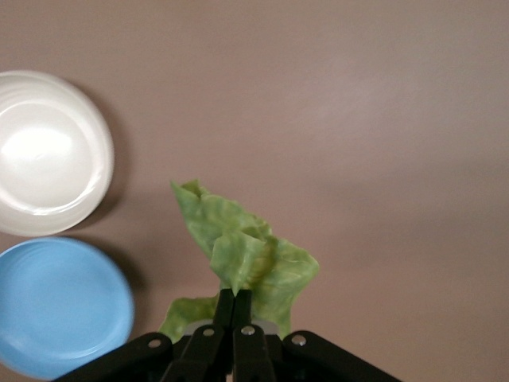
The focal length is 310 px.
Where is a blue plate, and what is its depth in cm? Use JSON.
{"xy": [56, 305], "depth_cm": 41.5}
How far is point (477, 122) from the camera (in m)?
0.403
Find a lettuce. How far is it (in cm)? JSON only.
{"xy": [242, 258], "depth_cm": 15.5}
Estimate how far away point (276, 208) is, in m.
0.410
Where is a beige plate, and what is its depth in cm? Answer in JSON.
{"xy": [48, 152], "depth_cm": 38.8}
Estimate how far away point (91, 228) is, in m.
0.403
